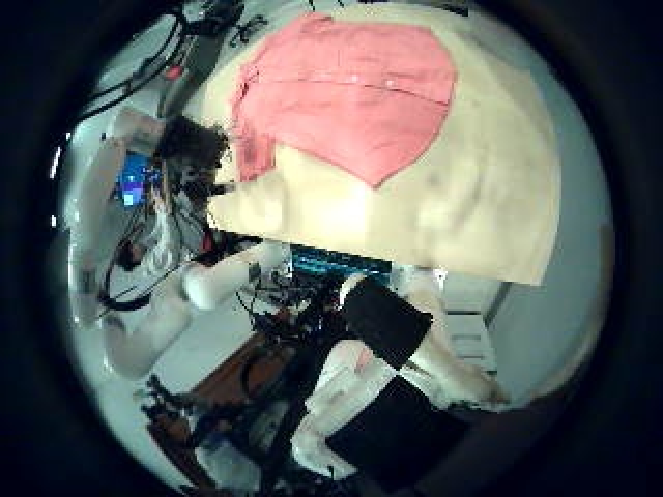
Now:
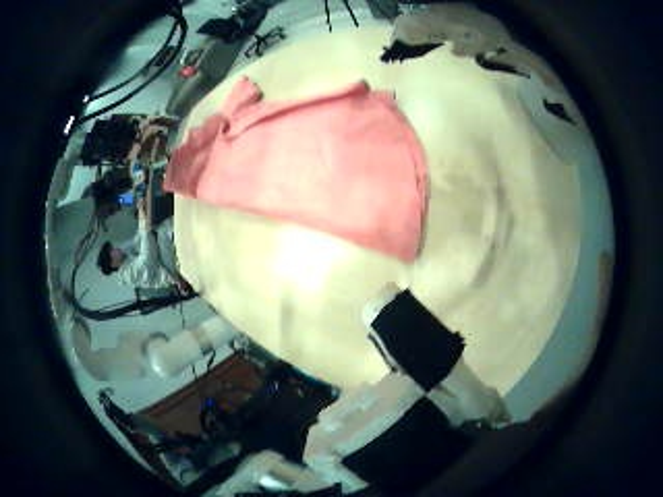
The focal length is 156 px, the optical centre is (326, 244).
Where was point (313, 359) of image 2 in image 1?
[374, 230]
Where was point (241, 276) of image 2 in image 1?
[293, 175]
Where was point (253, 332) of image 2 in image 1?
[306, 234]
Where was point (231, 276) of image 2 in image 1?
[281, 183]
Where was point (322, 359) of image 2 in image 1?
[382, 225]
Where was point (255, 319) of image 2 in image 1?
[309, 215]
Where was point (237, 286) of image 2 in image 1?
[288, 189]
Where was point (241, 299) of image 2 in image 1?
[293, 201]
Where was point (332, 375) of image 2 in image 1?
[394, 245]
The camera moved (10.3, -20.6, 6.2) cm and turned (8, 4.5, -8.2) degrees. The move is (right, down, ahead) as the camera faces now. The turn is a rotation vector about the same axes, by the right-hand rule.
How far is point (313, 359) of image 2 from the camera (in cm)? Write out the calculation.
Match in image 1: (374, 230)
Lens distortion: too large to triangulate
Depth ≈ 27.4 cm
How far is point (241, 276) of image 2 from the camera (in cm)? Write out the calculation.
Match in image 1: (293, 175)
Lens distortion: too large to triangulate
Depth ≈ 32.4 cm
